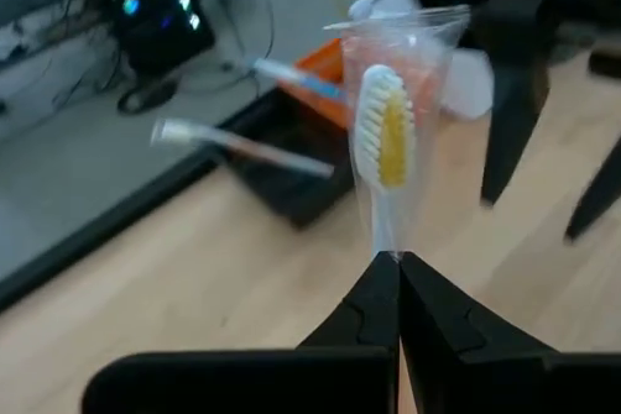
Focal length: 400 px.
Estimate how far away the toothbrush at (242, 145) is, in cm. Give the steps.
Real span ≈ 17.8 cm
Endpoints: (154, 128), (327, 163)
Apparent span = √((327 − 154)² + (163 − 128)²) = 177 px
Depth = focal length × real span / apparent span = 400 × 17.8 / 177 = 40.2 cm
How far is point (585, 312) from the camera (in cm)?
29.6
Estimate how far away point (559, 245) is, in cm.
33.3
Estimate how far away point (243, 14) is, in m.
2.567
